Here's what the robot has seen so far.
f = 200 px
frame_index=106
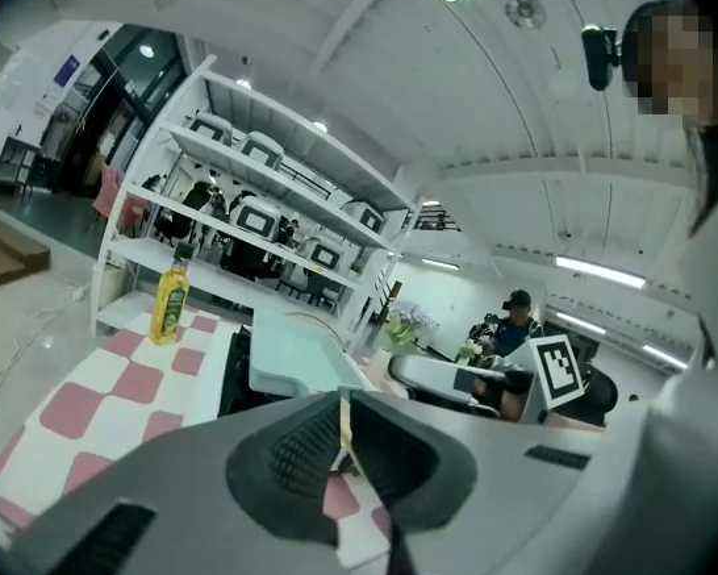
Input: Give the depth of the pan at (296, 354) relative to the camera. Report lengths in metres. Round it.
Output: 0.3
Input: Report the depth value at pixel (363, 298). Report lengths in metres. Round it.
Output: 2.1
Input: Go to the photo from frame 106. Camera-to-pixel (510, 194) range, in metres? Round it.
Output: 2.1
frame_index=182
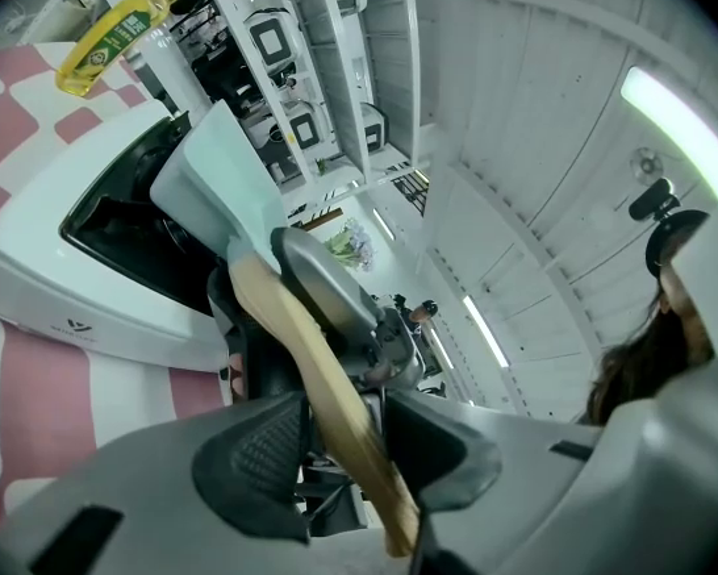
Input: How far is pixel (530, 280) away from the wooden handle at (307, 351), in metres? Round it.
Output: 2.9
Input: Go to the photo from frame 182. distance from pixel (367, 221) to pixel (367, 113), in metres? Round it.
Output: 4.6
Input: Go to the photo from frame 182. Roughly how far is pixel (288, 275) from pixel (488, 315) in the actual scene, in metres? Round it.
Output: 3.9
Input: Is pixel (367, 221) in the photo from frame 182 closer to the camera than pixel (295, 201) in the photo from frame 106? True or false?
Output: false
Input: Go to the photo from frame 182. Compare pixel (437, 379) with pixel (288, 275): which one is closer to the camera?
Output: pixel (288, 275)
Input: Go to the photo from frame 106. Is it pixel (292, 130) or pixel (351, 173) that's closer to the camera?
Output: pixel (292, 130)
